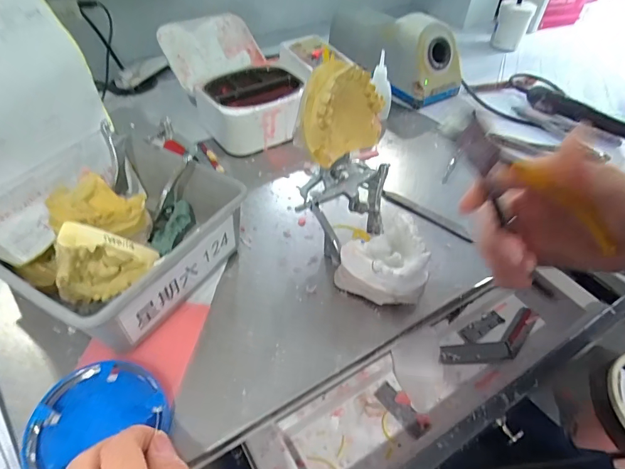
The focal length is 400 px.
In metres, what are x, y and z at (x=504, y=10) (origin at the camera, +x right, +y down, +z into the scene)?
(0.328, -0.382, 0.674)

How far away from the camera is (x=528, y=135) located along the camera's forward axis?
502mm

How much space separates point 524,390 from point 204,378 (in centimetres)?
29.7

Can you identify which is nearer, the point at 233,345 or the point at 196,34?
the point at 233,345

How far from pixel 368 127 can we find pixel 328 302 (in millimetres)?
143

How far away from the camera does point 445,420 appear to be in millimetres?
423

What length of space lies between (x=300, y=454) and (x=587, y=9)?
3.072 ft

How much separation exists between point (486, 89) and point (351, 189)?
0.394 meters

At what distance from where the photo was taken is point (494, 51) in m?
0.704

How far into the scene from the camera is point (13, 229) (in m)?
0.328

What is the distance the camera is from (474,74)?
61.0 centimetres

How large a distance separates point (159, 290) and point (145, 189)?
0.512ft

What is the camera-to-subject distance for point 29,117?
1.022 feet

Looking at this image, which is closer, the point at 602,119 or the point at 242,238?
the point at 242,238

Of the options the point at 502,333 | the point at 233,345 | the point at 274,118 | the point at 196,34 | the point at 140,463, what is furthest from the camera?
the point at 196,34

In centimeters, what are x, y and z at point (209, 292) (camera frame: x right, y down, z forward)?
(-8.4, 4.7, 32.2)

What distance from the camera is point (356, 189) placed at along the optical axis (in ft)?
1.086

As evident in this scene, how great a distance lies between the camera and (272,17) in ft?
2.913

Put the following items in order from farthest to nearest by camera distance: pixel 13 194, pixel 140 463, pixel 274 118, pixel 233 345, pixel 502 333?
pixel 502 333 → pixel 274 118 → pixel 13 194 → pixel 233 345 → pixel 140 463

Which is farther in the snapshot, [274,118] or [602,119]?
[602,119]

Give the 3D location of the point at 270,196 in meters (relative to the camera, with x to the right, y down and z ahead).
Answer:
(-0.043, -0.039, 0.410)

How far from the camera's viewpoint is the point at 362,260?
306mm

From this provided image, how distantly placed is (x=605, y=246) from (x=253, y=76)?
1.325 ft
